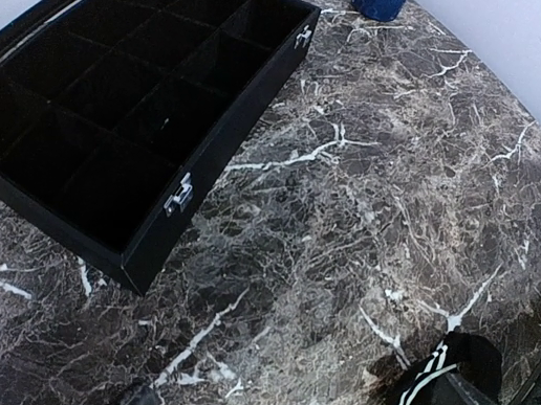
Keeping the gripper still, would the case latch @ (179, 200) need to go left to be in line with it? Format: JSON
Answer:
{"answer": false}
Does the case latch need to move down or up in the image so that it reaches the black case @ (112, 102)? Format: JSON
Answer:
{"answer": "up"}
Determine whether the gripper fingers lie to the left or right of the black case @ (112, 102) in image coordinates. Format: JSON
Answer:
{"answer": "right"}
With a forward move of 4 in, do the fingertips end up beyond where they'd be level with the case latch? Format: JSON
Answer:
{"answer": false}
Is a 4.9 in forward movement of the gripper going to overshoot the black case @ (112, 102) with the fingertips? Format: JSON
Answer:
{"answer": false}
